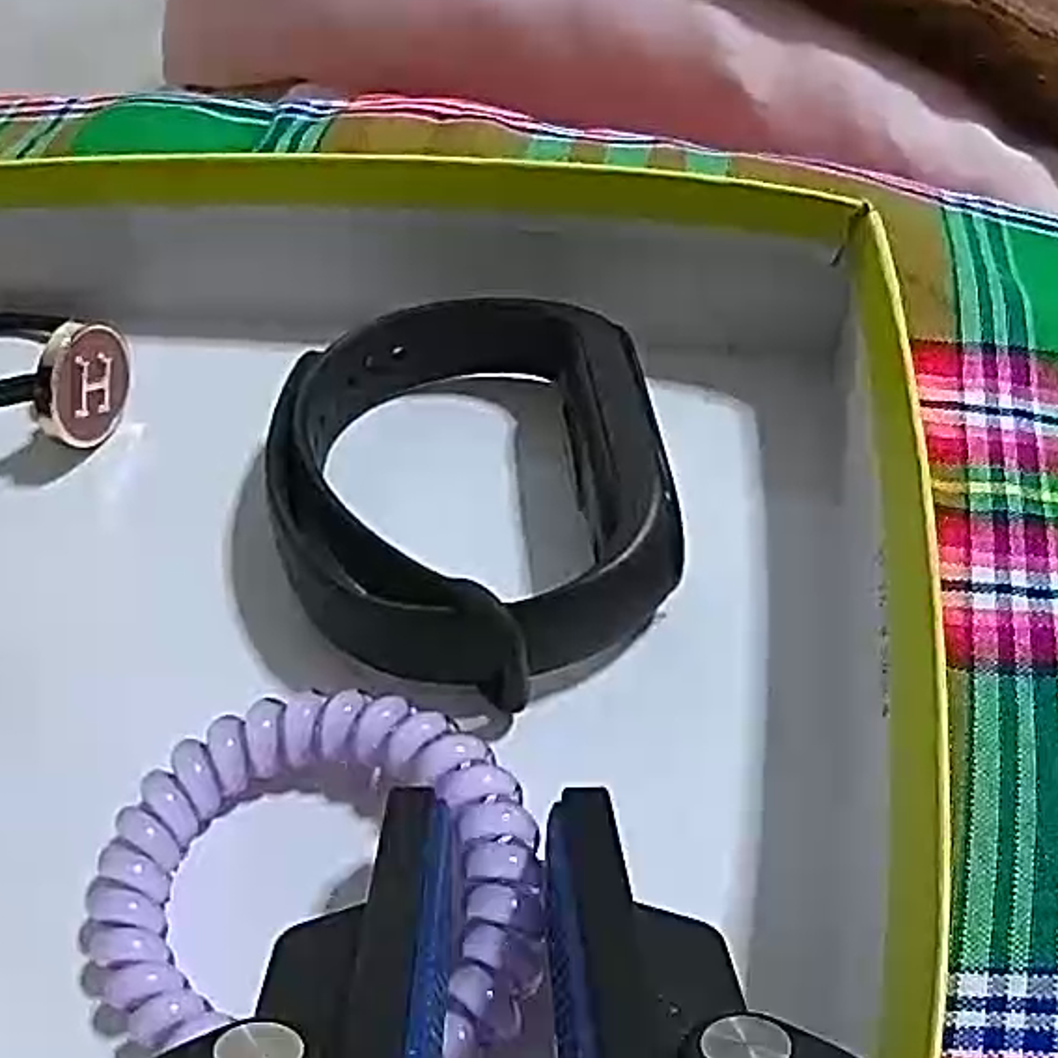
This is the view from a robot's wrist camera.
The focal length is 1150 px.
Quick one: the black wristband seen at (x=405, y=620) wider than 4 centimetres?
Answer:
yes
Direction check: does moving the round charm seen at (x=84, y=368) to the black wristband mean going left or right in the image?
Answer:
right
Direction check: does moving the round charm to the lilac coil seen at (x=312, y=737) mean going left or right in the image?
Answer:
right
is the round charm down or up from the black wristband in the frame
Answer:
up
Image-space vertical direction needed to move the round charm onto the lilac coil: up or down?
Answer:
down
